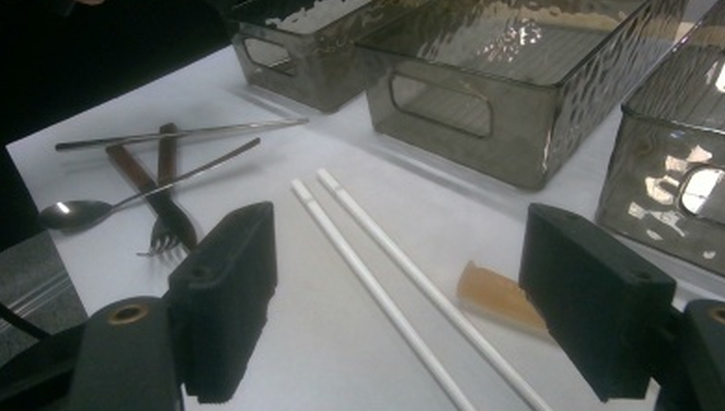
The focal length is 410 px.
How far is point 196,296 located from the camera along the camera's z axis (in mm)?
66

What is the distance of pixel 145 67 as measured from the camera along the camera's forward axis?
1079 mm

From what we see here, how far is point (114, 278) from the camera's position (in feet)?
0.890

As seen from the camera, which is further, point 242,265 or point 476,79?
point 476,79

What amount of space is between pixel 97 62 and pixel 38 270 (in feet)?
2.280

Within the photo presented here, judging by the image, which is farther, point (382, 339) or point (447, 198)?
point (447, 198)

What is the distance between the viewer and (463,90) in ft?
0.808

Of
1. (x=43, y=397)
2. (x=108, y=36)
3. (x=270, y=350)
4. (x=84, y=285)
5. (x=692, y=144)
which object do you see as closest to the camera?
(x=43, y=397)

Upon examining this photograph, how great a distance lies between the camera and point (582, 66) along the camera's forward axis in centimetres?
22.2

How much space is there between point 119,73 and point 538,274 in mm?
1240

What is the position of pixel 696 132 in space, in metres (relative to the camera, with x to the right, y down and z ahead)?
(0.139, -0.030, 0.166)

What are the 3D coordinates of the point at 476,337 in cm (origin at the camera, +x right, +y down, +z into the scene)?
(5.6, 6.5, 19.8)

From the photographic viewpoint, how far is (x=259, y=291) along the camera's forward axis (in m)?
0.089

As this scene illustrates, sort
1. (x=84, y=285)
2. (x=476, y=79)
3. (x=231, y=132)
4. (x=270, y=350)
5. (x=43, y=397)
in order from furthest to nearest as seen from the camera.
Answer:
(x=231, y=132) > (x=84, y=285) > (x=476, y=79) > (x=270, y=350) > (x=43, y=397)

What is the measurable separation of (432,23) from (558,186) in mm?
183

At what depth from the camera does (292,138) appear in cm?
36.0

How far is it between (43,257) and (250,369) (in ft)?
4.745

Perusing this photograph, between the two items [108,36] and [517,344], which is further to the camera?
[108,36]

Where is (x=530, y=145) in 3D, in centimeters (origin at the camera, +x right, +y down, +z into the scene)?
(10.0, -3.5, 23.9)

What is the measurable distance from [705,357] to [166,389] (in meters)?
0.071

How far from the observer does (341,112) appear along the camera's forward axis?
37.8 cm

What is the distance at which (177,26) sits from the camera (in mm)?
1062

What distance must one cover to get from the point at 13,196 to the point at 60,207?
1.144 m
